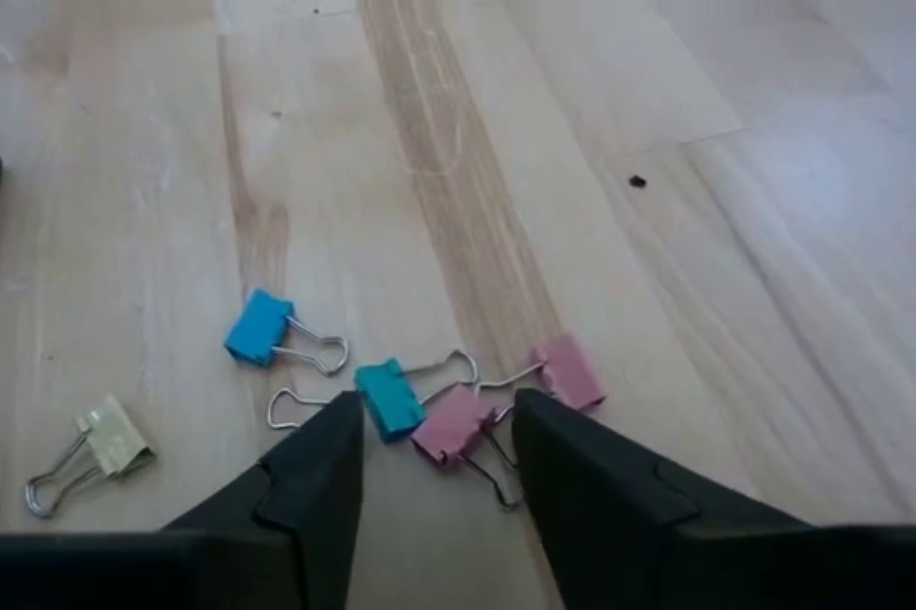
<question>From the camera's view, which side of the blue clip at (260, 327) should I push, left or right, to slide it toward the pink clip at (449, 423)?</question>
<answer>Left</answer>
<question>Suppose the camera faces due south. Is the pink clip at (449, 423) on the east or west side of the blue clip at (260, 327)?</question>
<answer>West</answer>
